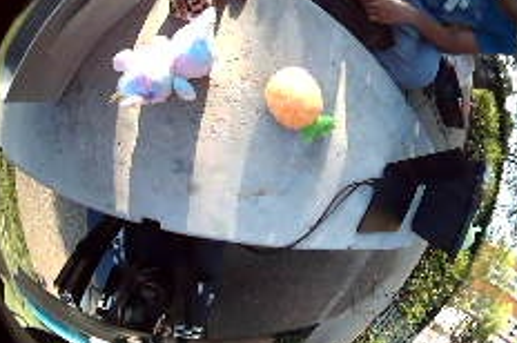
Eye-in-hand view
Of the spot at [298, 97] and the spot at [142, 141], the spot at [142, 141] is lower.
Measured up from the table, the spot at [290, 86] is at 7.8 centimeters.
